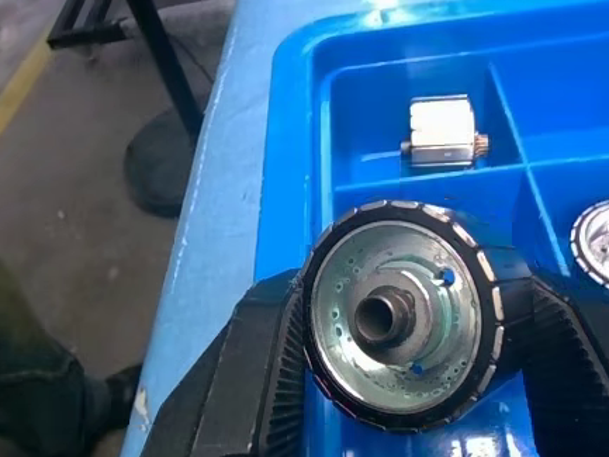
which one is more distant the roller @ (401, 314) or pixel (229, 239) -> Pixel (229, 239) is further.
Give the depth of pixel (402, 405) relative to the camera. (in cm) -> That's 9 cm.
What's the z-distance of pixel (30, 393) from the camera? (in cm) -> The camera is 72 cm from pixel (30, 393).
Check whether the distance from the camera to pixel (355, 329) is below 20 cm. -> yes
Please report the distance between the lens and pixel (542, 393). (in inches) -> Roughly 3 in from the viewpoint.
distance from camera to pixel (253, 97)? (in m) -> It's roughly 0.26 m from the lens.
